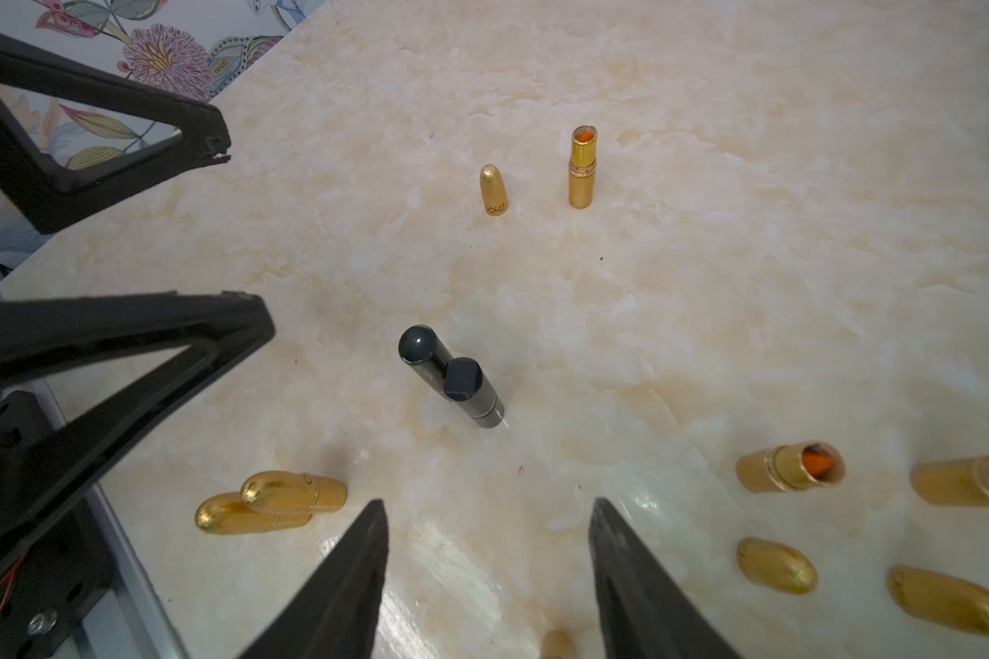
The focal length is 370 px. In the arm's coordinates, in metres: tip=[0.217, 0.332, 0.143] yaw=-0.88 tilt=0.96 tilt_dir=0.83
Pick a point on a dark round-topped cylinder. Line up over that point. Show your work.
Dark round-topped cylinder: at (423, 352)
Going straight down, the gripper lands at: (531, 525)
Gap right in the image ~ -0.041 m
Gap up in the image ~ 0.068 m
Image right, in the arm's axes = (cos(yaw), sin(yaw)) = (cos(-0.88), sin(-0.88)) = (0.637, -0.771)
Image up, in the arm's axes = (-sin(yaw), cos(yaw)) = (0.771, 0.637)
Move = gap right * image right + gap up * image up = -0.041 * (0.637, -0.771) + 0.068 * (0.771, 0.637) = (0.026, 0.075) m
New position = tip + move = (0.217, 0.332) + (0.026, 0.075) = (0.243, 0.407) m
Length of the move = sqrt(0.026**2 + 0.075**2) = 0.079 m
Lined up already (within 0.02 m)? 0.079 >= 0.02, so no
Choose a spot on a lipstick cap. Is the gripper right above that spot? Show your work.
Lipstick cap: at (280, 492)
Going straight down, the gripper lands at: (531, 525)
Gap right in the image ~ -0.118 m
Gap up in the image ~ 0.012 m
Image right, in the arm's axes = (cos(yaw), sin(yaw)) = (cos(-0.88), sin(-0.88)) = (0.637, -0.771)
Image up, in the arm's axes = (-sin(yaw), cos(yaw)) = (0.771, 0.637)
Move = gap right * image right + gap up * image up = -0.118 * (0.637, -0.771) + 0.012 * (0.771, 0.637) = (-0.066, 0.099) m
New position = tip + move = (0.217, 0.332) + (-0.066, 0.099) = (0.151, 0.431) m
Length of the move = sqrt((-0.066)**2 + 0.099**2) = 0.119 m
Lined up (within 0.02 m)? 0.119 >= 0.02, so no
